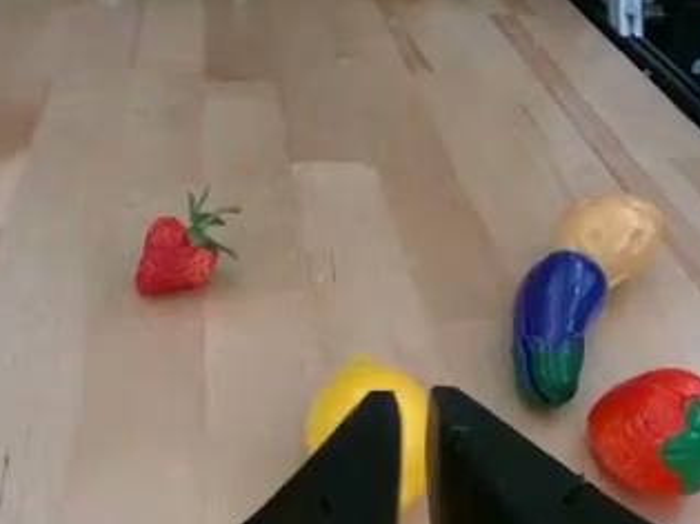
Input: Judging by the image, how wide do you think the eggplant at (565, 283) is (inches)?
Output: 1.1 inches
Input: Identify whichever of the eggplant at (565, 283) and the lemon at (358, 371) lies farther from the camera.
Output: The eggplant
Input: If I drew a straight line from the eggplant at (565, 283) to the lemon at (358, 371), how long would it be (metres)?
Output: 0.104 metres
